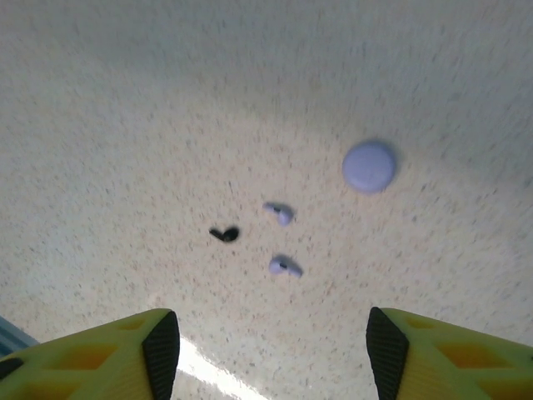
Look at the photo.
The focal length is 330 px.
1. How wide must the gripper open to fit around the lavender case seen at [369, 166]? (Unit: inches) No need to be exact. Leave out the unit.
2
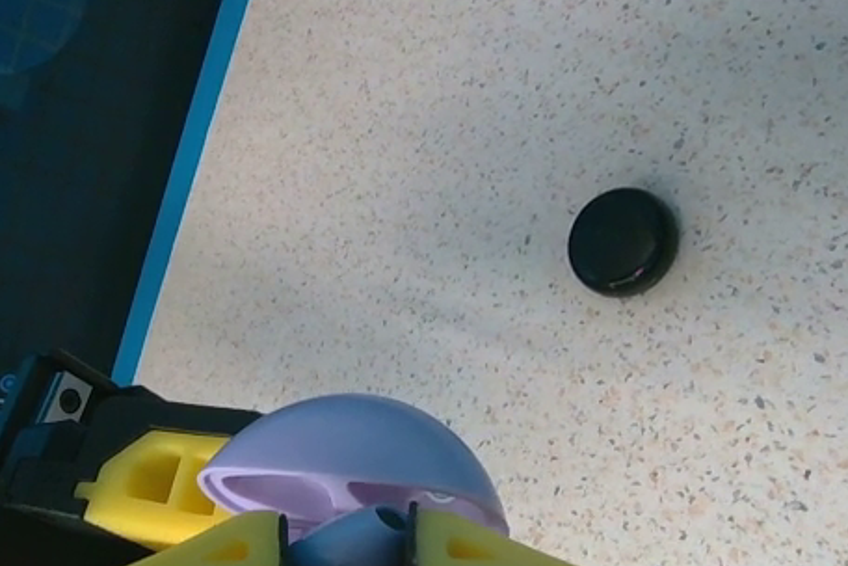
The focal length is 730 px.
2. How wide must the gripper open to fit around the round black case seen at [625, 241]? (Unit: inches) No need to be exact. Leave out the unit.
2
